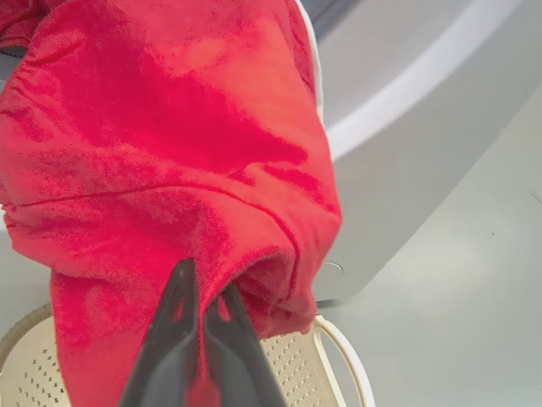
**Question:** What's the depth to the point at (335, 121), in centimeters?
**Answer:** about 27.8 cm

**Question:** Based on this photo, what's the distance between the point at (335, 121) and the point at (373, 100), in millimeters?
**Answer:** about 26 mm

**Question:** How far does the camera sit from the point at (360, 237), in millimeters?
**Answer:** about 414 mm

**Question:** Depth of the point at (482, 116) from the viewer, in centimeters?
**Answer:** about 29.5 cm

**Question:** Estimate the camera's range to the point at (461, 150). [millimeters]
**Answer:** about 326 mm

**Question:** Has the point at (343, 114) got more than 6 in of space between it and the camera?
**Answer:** yes

